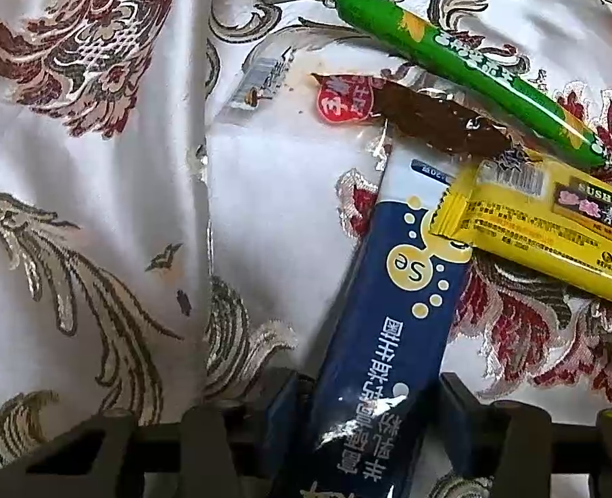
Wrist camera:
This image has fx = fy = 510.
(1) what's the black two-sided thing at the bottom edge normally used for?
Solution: it's a gripper, used for grabbing and holding things.
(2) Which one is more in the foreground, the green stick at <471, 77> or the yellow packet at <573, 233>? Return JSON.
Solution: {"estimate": "yellow packet"}
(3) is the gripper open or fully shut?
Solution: open
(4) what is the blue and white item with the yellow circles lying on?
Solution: it's lying on the shiny patterned fabric.
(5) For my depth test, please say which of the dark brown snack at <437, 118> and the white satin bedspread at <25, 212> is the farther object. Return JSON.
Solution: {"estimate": "dark brown snack"}
